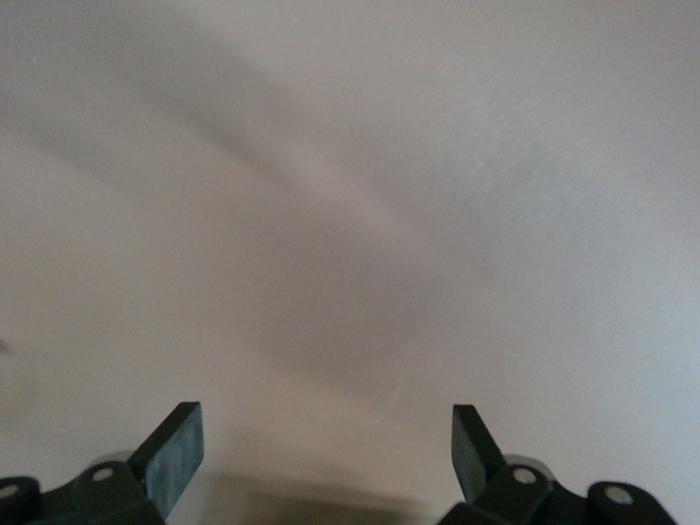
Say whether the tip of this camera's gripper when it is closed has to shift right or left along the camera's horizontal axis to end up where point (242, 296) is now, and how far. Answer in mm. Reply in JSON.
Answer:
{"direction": "left", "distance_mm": 69}

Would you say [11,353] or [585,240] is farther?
[11,353]

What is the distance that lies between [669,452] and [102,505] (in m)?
0.539

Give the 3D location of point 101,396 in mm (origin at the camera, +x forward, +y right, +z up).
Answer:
(347, -208, -107)

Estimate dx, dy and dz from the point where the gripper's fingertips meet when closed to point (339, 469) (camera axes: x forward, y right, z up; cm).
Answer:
(25.5, -0.3, -13.9)

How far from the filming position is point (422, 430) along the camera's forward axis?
39.5cm

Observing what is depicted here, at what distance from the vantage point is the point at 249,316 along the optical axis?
0.314 metres

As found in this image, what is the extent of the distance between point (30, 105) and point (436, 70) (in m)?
0.225

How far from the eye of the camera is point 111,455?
38.3 cm

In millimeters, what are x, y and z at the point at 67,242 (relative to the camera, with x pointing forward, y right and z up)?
(274, -186, 16)

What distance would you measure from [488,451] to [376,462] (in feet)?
1.080

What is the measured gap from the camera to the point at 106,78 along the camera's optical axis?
0.226 metres

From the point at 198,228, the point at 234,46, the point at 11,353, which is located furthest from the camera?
the point at 11,353

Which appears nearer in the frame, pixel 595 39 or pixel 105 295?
pixel 595 39

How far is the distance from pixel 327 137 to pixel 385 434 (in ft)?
0.914

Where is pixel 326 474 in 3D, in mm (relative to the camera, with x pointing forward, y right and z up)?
(421, -27, -207)

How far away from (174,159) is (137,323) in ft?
0.435

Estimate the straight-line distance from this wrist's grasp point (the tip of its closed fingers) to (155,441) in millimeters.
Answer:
65

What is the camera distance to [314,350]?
33.5cm

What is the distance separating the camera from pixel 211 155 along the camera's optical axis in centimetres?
25.1

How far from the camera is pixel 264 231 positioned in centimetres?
27.8

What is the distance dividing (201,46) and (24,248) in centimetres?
17.9

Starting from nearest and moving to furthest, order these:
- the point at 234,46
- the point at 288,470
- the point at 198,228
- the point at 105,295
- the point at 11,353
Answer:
the point at 234,46
the point at 198,228
the point at 105,295
the point at 11,353
the point at 288,470

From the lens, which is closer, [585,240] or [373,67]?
[373,67]

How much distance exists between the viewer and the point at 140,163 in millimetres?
250

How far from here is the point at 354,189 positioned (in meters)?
0.268

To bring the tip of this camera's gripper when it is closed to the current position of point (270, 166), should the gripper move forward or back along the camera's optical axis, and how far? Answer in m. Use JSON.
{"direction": "forward", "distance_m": 0.092}
